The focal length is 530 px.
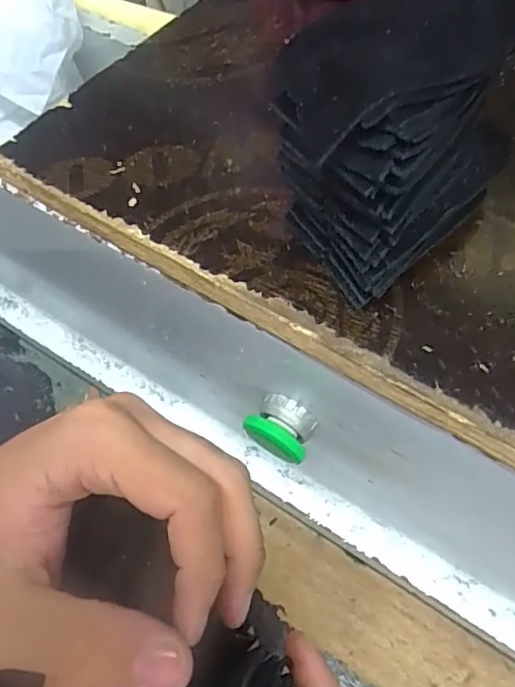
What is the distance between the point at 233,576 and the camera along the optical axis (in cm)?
18.0

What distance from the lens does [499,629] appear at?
34.3cm

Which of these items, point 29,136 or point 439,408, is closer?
point 439,408

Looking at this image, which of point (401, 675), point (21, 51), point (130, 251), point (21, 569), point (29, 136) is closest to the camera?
point (21, 569)

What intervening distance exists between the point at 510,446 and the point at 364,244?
0.088 metres

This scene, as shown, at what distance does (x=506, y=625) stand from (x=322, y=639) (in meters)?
0.143

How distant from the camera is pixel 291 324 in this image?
0.704 feet

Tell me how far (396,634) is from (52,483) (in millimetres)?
353

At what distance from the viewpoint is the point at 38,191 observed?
26.5 cm

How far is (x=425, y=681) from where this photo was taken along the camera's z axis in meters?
0.399

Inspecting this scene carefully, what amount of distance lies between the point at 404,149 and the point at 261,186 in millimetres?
97

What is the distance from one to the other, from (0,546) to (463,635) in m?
0.385

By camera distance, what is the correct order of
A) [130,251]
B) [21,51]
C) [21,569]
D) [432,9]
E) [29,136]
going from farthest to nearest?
[21,51], [29,136], [130,251], [432,9], [21,569]

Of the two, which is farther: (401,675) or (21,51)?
(401,675)

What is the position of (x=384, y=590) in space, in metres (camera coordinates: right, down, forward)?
(0.104, 0.200, 0.426)

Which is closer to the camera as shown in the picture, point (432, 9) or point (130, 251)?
point (432, 9)

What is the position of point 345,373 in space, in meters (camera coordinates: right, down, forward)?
(0.036, 0.012, 0.215)

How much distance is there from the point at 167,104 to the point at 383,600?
0.390 metres

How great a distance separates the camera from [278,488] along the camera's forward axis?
0.396 meters

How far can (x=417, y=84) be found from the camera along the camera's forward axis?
0.167 metres

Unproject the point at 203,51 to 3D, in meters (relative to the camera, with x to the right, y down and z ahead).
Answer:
(-0.030, -0.162, 0.301)

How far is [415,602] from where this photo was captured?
1.391 ft

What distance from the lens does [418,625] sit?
41.7 cm
